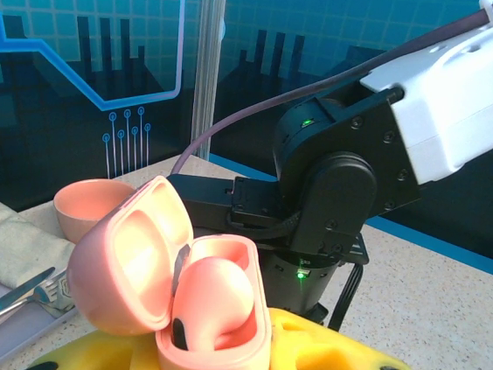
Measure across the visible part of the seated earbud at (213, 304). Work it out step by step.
Real span ≈ 1.6 cm
Endpoints: (173, 300), (252, 309)
Apparent span = √((252 − 173)² + (309 − 300)²) = 80 px
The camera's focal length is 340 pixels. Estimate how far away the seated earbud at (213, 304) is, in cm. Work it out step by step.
Distance = focal length × real span ÷ apparent span = 340 × 1.6 ÷ 80 = 6.8 cm
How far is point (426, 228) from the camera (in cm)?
64.5
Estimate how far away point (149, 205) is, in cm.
8.2
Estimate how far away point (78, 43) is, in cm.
55.3
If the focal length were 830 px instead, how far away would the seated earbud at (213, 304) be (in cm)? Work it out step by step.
Distance = focal length × real span ÷ apparent span = 830 × 1.6 ÷ 80 = 16.6 cm
